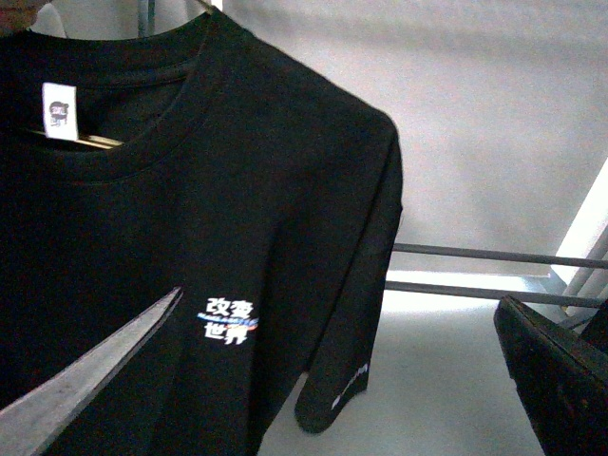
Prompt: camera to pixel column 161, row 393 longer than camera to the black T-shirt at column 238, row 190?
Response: No

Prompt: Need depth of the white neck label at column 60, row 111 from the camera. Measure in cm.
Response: 23 centimetres

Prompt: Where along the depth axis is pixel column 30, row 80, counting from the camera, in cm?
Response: 22 centimetres

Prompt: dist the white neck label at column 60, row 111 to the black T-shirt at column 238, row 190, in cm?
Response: 12 centimetres

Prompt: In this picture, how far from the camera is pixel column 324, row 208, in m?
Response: 0.28 metres

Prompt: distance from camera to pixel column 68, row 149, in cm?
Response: 23 centimetres

